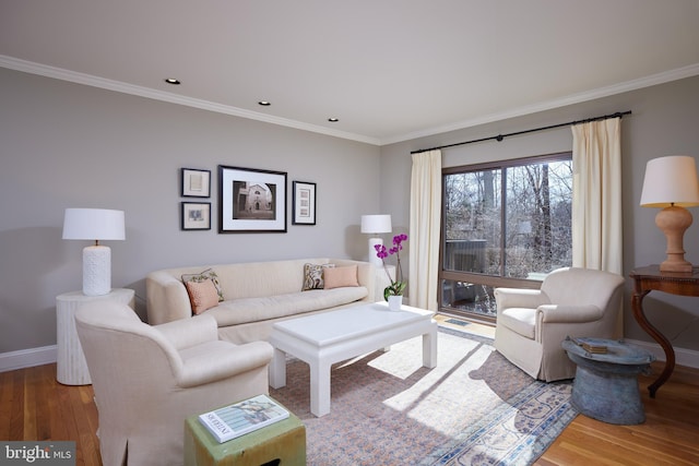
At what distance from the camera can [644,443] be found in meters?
2.01

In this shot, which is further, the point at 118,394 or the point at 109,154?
the point at 109,154

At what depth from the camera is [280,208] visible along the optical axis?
15.1 ft

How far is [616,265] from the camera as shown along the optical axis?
3412 millimetres

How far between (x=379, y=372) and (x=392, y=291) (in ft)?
2.27

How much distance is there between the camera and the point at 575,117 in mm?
3789

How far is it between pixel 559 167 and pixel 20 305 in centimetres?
545

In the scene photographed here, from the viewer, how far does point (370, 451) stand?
1.93 metres

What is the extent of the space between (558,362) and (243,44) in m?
3.47

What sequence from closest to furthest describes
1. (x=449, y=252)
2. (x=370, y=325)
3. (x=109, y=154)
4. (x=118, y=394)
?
(x=118, y=394)
(x=370, y=325)
(x=109, y=154)
(x=449, y=252)

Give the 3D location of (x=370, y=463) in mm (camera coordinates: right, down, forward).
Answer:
(110, 1193, 1836)

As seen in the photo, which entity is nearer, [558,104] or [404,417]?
[404,417]

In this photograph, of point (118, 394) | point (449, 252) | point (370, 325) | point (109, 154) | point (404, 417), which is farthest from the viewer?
point (449, 252)

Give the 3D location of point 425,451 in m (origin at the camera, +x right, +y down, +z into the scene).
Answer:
(0.41, 1.19, 1.93)

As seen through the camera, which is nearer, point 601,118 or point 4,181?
point 4,181

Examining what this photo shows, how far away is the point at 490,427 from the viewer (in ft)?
7.10

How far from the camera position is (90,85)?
329cm

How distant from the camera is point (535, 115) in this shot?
408cm

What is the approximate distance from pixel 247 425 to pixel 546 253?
12.6 ft

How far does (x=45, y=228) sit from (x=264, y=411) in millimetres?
2947

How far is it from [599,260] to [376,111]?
2.88 meters

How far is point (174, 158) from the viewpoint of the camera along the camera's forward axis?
377 cm

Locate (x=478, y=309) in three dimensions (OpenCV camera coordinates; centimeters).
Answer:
(174, 103, 475)
